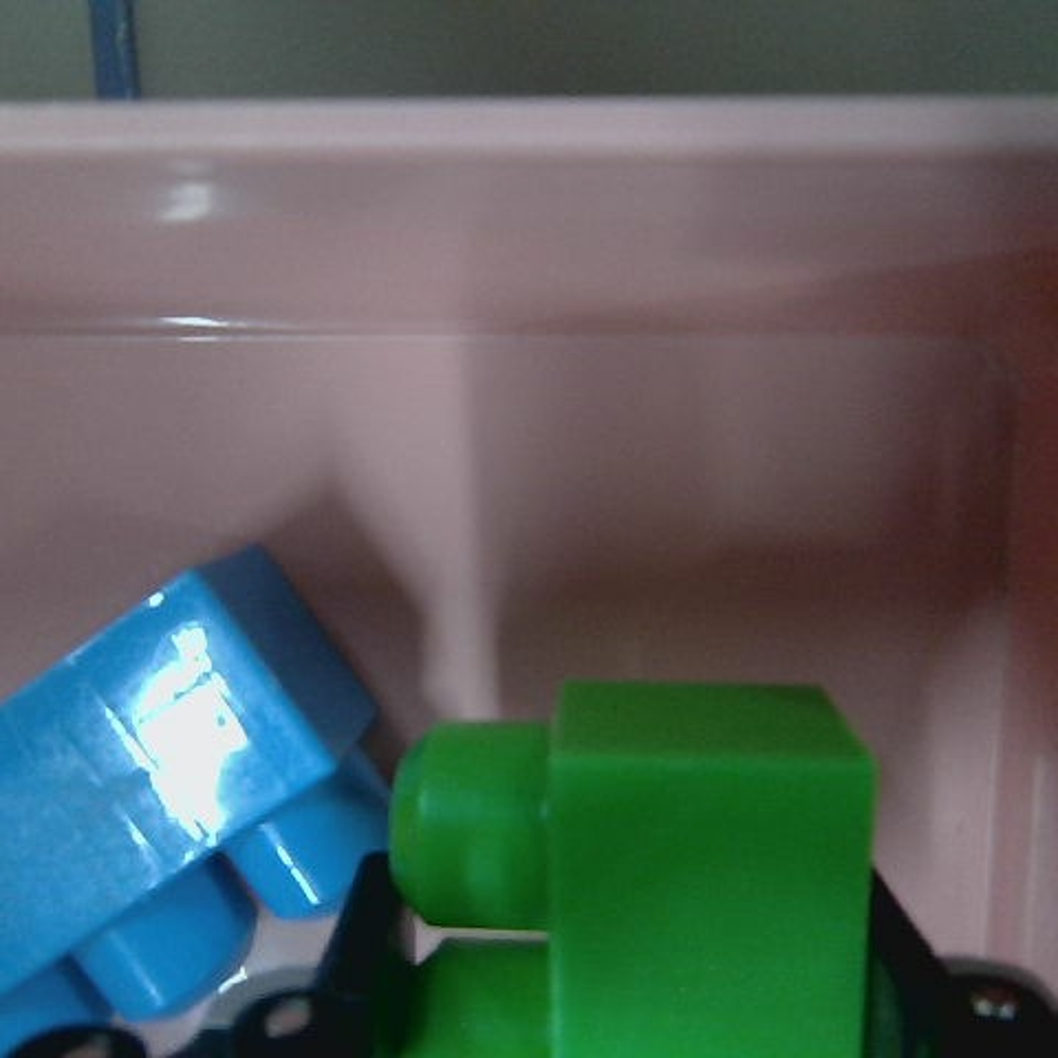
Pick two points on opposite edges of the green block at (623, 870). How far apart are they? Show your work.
True size ≈ 5.9 cm
Opposite edges: (393, 870), (869, 870)
Apparent size = 869 - 393 = 476 px
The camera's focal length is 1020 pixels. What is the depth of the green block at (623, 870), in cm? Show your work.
Distance from the camera = focal length · true size / apparent size = 1020 · 5.9 / 476 = 12.6 cm
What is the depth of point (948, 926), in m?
0.189
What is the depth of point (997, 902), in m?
0.189
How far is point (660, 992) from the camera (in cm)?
12.3
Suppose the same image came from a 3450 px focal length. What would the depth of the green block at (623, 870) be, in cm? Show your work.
Distance from the camera = focal length · true size / apparent size = 3450 · 5.9 / 476 = 42.8 cm
